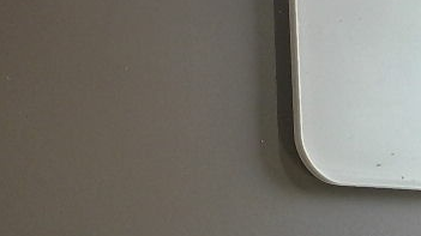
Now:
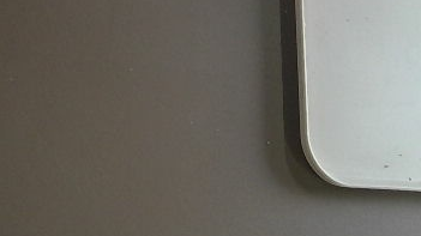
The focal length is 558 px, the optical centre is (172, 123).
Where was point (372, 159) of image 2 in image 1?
[365, 158]
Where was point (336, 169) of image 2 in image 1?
[330, 168]
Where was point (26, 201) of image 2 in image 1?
[23, 199]
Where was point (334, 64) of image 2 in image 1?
[327, 63]
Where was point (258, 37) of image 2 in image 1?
[252, 37]
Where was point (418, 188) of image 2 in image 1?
[410, 186]
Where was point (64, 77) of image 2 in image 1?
[60, 76]
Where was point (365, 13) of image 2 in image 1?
[358, 14]
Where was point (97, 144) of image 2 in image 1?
[93, 142]
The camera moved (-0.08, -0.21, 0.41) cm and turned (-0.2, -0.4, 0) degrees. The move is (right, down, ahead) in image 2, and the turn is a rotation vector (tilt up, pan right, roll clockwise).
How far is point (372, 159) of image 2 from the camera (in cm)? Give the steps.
In image 1: (365, 158)
Lens distortion: small
With the camera's turn undone = (365, 158) rotated by (0.2, 0.4, 0) degrees = (369, 156)
Disparity in x = 369 - 372 = -3 px, too small to triangulate
Depth ≈ 41.1 cm
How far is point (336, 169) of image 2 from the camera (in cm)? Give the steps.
In image 1: (330, 168)
Lens distortion: small
With the camera's turn undone = (330, 168) rotated by (0.2, 0.4, 0) degrees = (334, 166)
Disparity in y = 166 - 169 = -3 px, too small to triangulate
Depth ≈ 39.6 cm
